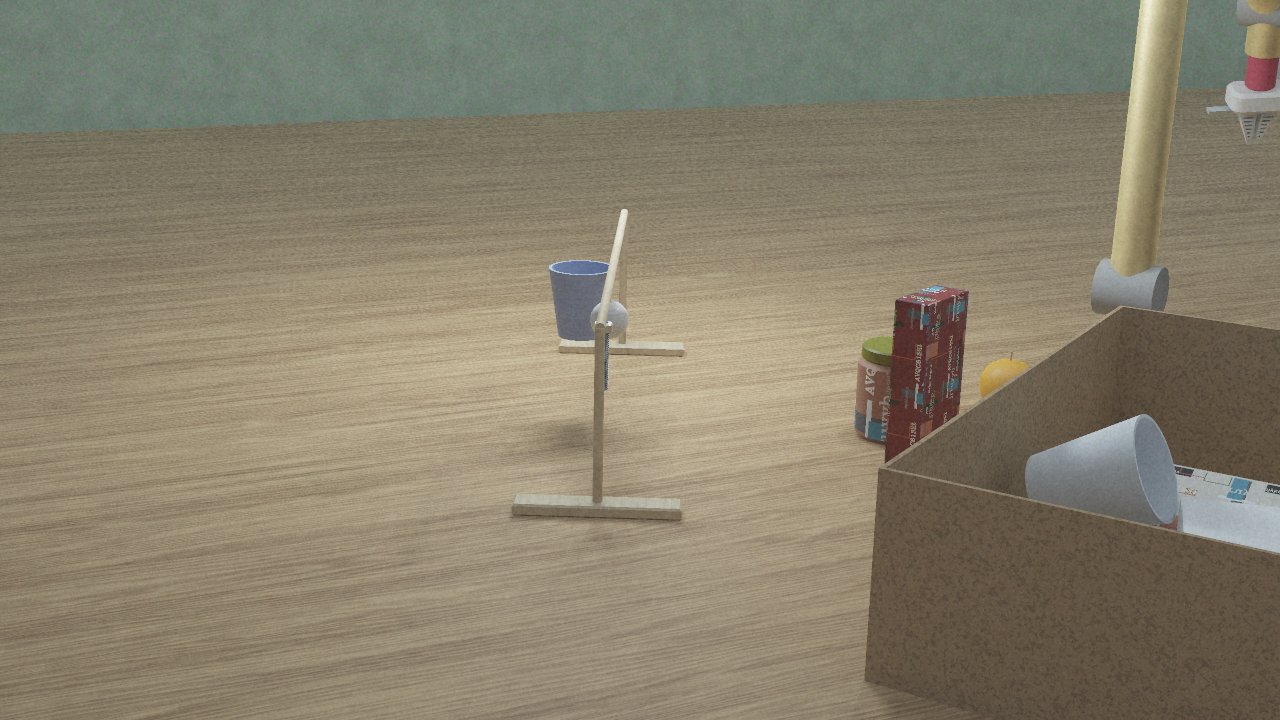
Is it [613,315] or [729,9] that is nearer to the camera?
[613,315]

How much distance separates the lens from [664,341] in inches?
83.32

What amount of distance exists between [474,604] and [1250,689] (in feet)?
1.97

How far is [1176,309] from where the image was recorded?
2.35 meters

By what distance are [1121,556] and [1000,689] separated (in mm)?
142

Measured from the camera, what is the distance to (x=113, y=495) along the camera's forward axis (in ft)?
5.05

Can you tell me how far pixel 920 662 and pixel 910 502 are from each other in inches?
4.84

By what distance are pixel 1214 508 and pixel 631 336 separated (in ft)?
3.20

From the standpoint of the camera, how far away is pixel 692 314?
7.402 feet

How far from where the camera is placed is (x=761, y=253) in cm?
265.3

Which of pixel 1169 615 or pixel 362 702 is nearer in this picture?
pixel 1169 615

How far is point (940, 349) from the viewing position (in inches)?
62.90

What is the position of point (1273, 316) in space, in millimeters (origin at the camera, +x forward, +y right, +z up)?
(2318, 914, 63)

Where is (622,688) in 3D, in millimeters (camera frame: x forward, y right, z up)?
(1188, -13, -243)

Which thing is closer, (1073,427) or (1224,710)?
(1224,710)

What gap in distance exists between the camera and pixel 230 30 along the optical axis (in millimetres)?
3884

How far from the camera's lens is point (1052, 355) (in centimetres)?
146.4
